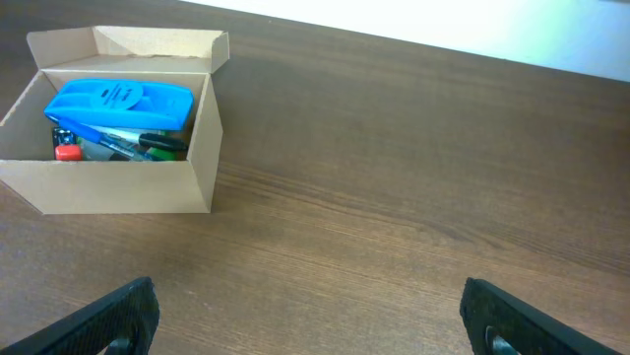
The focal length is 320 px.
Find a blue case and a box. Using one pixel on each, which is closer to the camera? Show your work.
Blue case: at (108, 103), depth ≈ 33.6 cm
Box: at (154, 54), depth ≈ 48.4 cm
Compare the depths: 33.6 < 48.4
Closer to the camera: blue case
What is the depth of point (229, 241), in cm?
36.5
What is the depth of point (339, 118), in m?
0.493
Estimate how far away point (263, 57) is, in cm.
57.0
